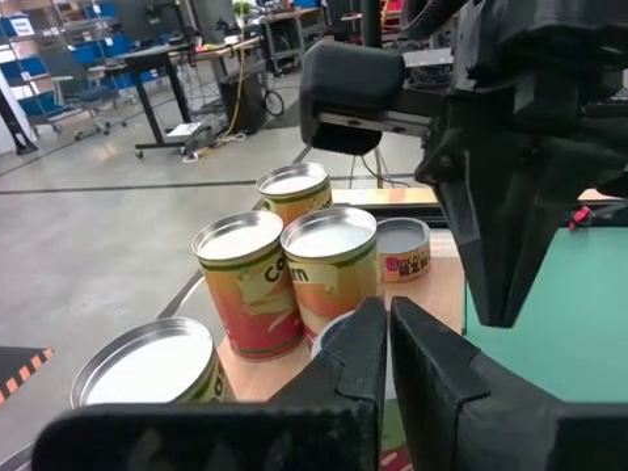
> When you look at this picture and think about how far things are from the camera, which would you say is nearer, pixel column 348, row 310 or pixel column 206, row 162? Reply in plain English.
That would be pixel column 348, row 310.
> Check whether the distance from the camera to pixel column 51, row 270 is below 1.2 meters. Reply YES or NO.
NO
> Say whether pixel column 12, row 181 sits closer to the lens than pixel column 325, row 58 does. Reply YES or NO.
NO
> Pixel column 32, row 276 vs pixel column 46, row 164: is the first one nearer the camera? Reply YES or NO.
YES
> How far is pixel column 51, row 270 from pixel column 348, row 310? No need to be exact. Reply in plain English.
Roughly 2.9 meters.
